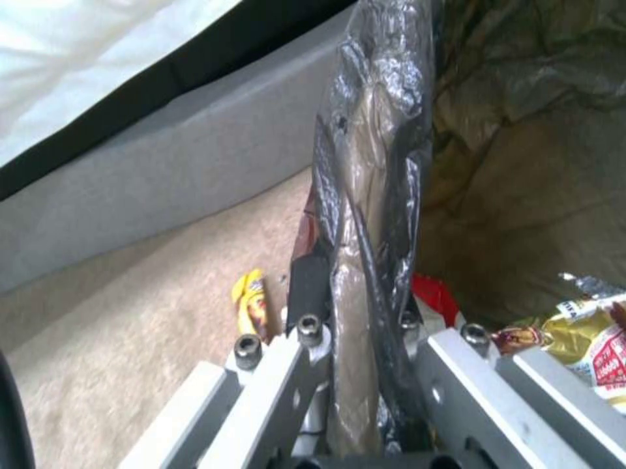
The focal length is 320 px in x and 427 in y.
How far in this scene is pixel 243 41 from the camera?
1.480 feet

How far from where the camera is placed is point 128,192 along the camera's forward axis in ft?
1.74

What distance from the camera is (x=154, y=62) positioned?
40.1cm

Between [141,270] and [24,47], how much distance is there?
1.156ft

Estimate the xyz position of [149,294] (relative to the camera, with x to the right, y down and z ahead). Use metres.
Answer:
(-0.303, 0.079, 0.590)

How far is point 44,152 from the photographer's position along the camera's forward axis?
415 millimetres

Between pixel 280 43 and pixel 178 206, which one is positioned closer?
pixel 280 43

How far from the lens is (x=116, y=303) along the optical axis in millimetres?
590

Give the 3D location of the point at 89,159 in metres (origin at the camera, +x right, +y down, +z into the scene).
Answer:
(-0.326, -0.085, 0.463)

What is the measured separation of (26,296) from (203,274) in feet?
1.15

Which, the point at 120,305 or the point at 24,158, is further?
the point at 120,305

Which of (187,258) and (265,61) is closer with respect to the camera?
(265,61)

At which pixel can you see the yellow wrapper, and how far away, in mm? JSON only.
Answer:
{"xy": [251, 306], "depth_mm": 524}

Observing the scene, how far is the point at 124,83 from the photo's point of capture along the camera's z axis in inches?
15.59

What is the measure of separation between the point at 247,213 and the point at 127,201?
209 mm

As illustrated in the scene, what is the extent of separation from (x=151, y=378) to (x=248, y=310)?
18.4 centimetres

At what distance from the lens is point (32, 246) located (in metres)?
0.54

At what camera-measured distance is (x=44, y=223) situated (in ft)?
1.70
